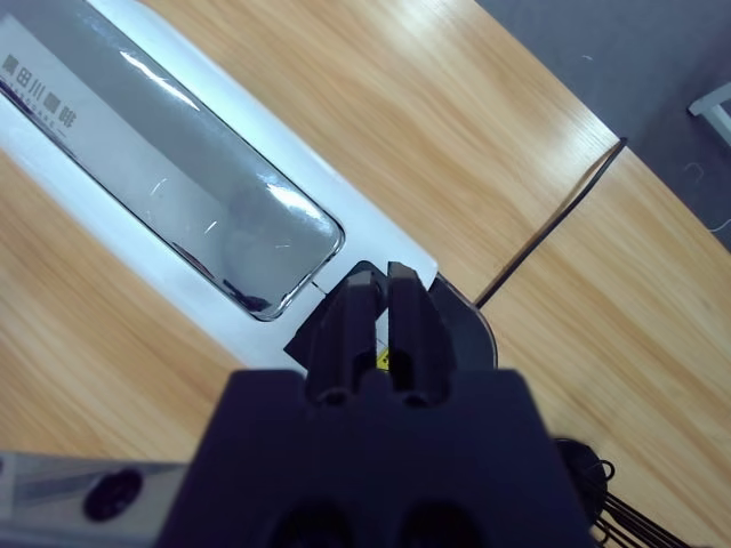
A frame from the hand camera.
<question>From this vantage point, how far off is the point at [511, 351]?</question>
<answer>~36.7 centimeters</answer>
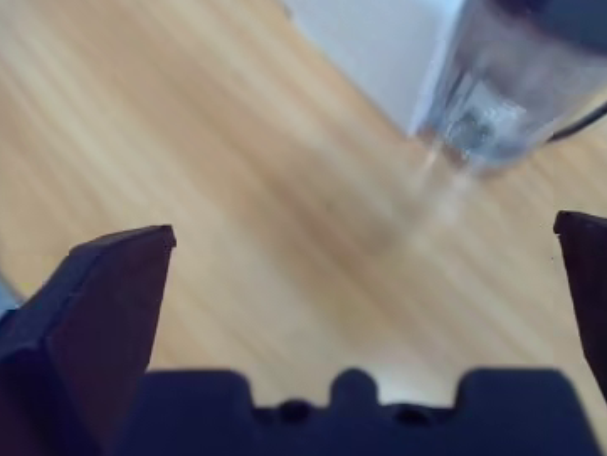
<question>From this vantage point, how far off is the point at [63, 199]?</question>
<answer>~36.7 centimeters</answer>
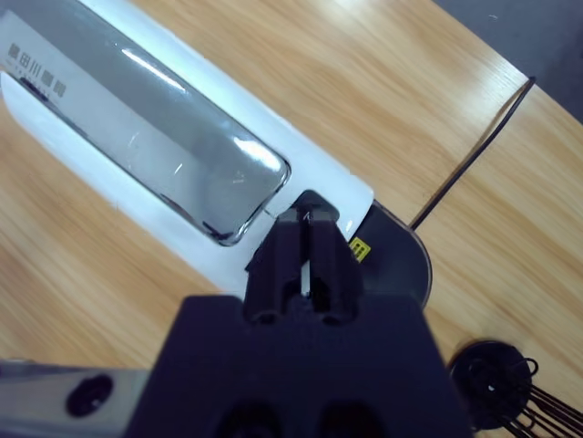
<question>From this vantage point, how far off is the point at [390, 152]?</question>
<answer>~34.6 centimeters</answer>
